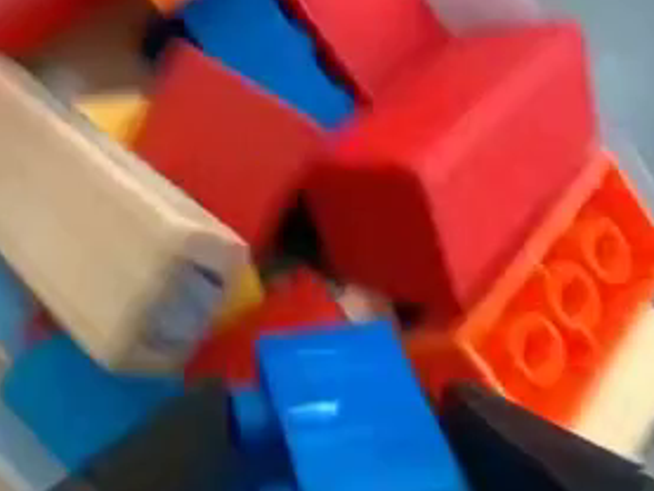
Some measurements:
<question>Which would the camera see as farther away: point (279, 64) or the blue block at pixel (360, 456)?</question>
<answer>point (279, 64)</answer>
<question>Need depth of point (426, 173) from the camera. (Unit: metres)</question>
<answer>roughly 0.130 m</answer>
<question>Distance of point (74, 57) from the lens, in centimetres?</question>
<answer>roughly 17.5 cm</answer>
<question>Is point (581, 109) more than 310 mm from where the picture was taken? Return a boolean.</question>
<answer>false</answer>
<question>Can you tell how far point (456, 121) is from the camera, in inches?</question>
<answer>roughly 5.5 in</answer>
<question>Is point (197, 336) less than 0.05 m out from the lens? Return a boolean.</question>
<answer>false</answer>
